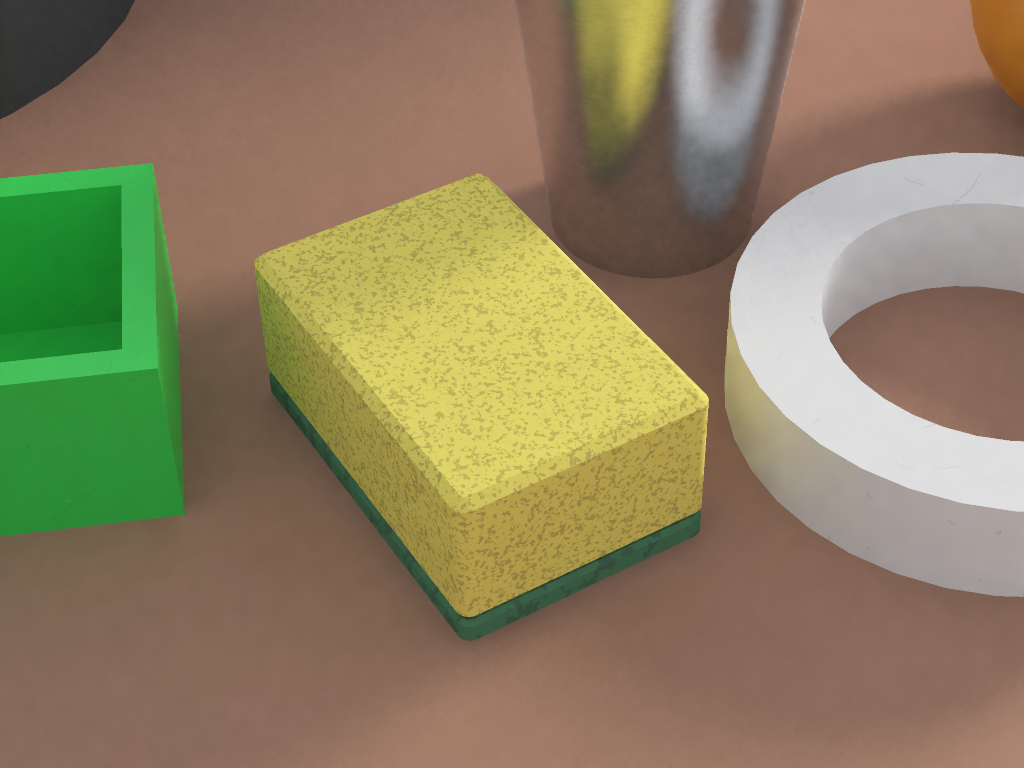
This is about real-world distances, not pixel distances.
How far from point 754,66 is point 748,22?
0.014 m

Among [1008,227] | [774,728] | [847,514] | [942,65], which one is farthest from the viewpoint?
[942,65]

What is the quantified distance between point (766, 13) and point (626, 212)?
0.059 metres

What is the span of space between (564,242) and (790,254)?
0.063 m

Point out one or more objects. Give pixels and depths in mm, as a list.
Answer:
- sponge (482, 402): 377 mm

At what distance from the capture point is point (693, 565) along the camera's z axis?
1.303ft

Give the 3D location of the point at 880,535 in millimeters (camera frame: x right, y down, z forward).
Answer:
(72, 30, 391)

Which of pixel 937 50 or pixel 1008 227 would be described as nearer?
pixel 1008 227

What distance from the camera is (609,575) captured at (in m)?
0.394

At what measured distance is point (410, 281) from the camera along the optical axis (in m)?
0.404

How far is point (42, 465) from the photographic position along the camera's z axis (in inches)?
15.55

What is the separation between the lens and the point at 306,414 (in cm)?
41.8

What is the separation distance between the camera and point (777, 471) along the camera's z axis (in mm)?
405

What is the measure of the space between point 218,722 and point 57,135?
0.198m

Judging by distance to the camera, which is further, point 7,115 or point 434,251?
point 7,115

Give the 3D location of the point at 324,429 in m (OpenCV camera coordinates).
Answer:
(-0.039, 0.009, 0.411)

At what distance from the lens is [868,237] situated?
0.438 meters

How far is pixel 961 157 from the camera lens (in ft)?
1.495
